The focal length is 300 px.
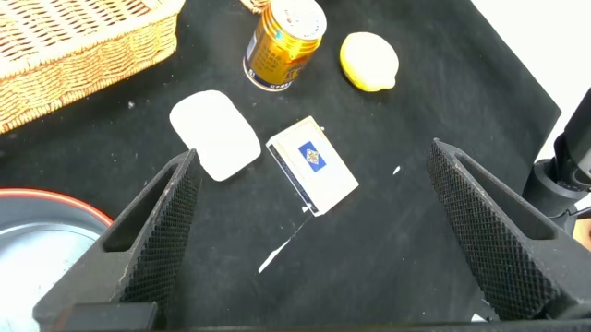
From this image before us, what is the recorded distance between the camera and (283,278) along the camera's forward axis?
0.921 feet

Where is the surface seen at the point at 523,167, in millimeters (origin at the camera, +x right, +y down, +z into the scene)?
(407, 4, 516)

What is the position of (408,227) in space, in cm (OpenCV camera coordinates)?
(14.6, 7.7, 36.6)

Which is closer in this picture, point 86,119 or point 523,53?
point 86,119

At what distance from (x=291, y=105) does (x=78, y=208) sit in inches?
9.29

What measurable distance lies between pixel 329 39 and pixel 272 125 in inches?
6.88

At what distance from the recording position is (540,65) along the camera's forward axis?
2.135 feet

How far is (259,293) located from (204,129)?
0.522 feet

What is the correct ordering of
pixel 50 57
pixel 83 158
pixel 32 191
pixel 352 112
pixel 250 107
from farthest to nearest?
pixel 352 112 > pixel 250 107 > pixel 83 158 > pixel 50 57 > pixel 32 191

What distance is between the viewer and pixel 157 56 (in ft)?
0.98

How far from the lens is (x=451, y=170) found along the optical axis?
0.10 m

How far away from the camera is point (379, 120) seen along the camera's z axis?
407 millimetres

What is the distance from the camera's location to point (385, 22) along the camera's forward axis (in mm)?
486

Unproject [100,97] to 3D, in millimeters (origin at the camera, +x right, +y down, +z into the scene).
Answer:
(-173, -62, 270)

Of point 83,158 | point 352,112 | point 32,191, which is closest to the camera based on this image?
point 32,191

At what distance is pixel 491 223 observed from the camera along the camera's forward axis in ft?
0.28

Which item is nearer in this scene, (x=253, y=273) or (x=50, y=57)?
(x=50, y=57)

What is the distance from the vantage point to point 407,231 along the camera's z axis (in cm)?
36.3

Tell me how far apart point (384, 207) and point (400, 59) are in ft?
0.82

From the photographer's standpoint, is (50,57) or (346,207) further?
(346,207)

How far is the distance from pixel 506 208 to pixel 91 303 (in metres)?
0.11

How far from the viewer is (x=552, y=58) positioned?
63.7 cm

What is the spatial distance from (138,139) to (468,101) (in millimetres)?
513
